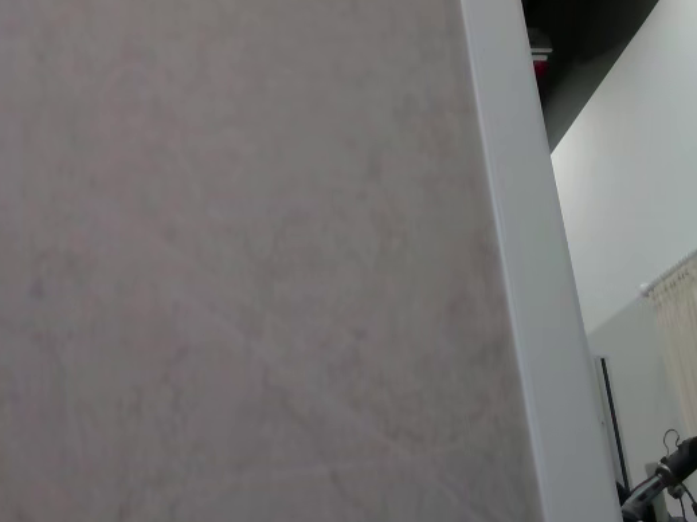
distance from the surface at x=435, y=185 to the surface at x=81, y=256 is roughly 0.295 m
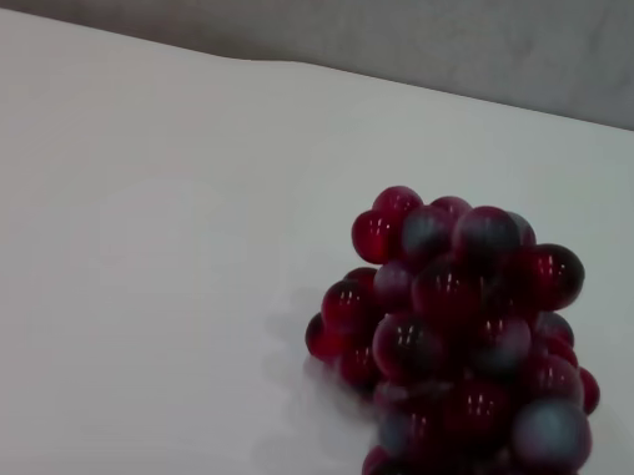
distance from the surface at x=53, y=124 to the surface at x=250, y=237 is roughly 0.129 m
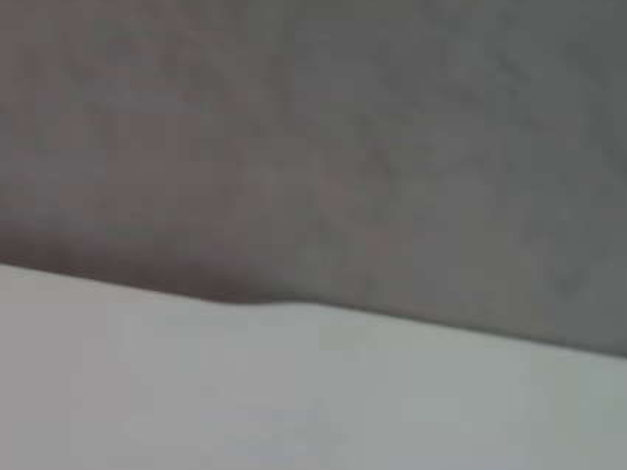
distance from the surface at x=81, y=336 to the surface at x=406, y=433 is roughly 0.171 m
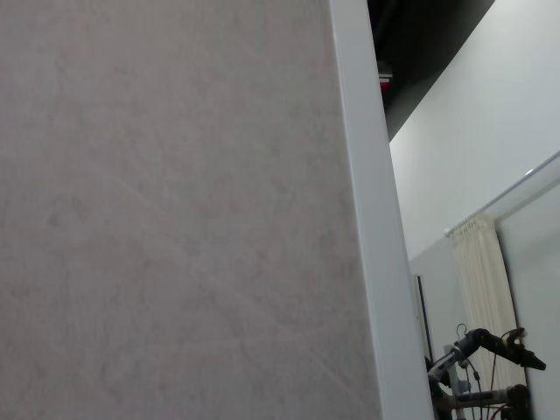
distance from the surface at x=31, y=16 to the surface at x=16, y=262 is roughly 0.345 m
